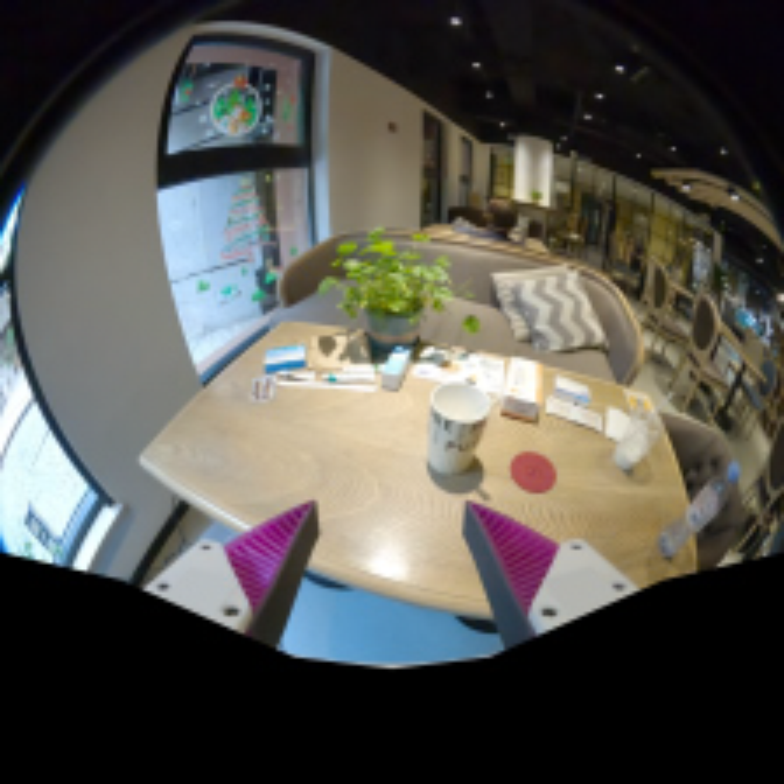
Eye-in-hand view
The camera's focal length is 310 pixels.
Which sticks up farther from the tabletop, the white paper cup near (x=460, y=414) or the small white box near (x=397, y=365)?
The white paper cup.
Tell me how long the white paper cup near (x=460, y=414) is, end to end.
Roughly 0.140 m.
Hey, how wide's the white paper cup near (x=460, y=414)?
Roughly 0.075 m.
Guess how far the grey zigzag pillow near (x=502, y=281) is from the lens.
Roughly 1.407 m.
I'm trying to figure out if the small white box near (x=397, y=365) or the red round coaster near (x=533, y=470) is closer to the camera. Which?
The red round coaster.
